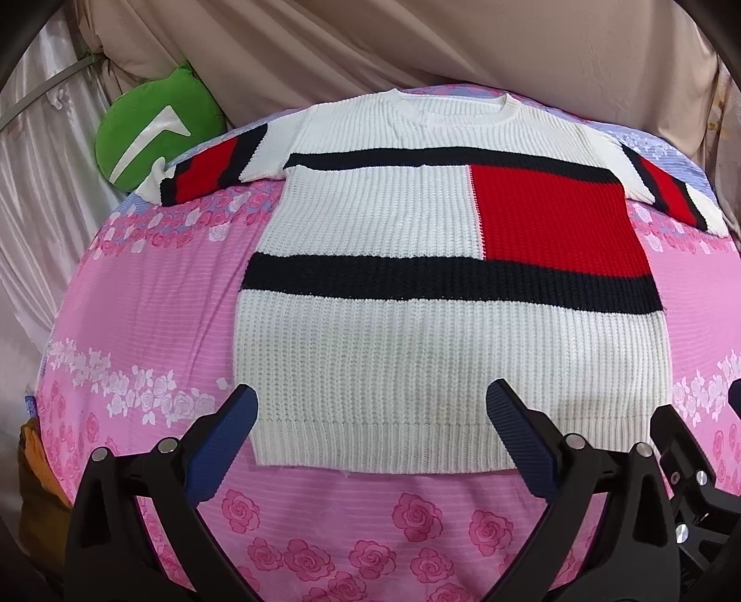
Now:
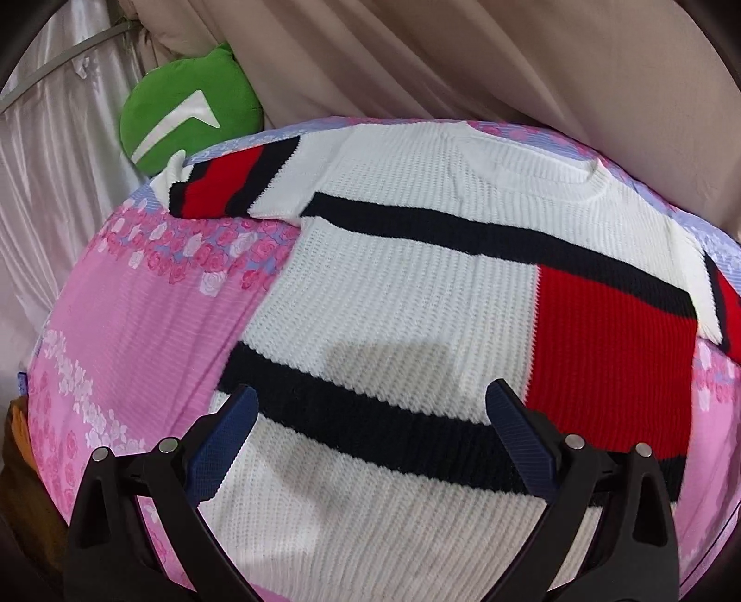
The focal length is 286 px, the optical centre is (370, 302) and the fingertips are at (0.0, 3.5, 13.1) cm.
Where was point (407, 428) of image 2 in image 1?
[399, 269]
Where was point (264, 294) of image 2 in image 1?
[267, 221]
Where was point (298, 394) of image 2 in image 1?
[311, 271]
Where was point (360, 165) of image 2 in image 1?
[321, 131]
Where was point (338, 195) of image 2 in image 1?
[309, 152]
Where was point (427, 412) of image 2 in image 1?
[410, 256]
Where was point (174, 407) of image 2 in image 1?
[201, 327]
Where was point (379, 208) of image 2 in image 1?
[341, 154]
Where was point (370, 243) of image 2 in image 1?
[341, 174]
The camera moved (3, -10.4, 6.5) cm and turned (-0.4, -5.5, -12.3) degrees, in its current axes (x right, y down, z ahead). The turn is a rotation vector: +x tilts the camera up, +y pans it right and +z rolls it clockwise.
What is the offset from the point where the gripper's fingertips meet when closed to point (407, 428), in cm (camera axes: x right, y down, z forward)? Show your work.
In image 1: (399, 269)
Lens distortion: small
Corrected for the turn = (399, 269) rotated by (0.4, 5.5, 12.3) degrees = (434, 276)
Parallax in y = 276 − 428 = -152 px
Pixels from centre = 276 − 302 = -26 px
Depth = (focal length × move down − pixels from centre × move ahead) / parallax = (286 × (-10.4) − (-26) × 6.5) / (-152) = (-2974.4 − (-169)) / (-152) = -2805.4 / (-152) = 18.5 cm
Right of the camera ≈ 2.6 cm
Down from the camera ≈ 8.7 cm
From the fingertips = (right, down, depth) − fingertips = (2.6, 8.7, 18.5) − (0.0, 3.5, 13.1) = (2.6, 5.2, 5.4) cm
Between the fingers? no
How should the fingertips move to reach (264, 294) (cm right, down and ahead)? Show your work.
In image 1: (267, 221)
Lens distortion: too large to triangulate
Estimated depth ≈ 24.2 cm
Right of the camera ≈ -9.4 cm
Down from the camera ≈ -0.7 cm
From the fingertips = (right, down, depth) − fingertips = (-9.4, -0.7, 24.2) − (0.0, 3.5, 13.1) = (-9.4, -4.2, 11.1) cm
Between the fingers? no
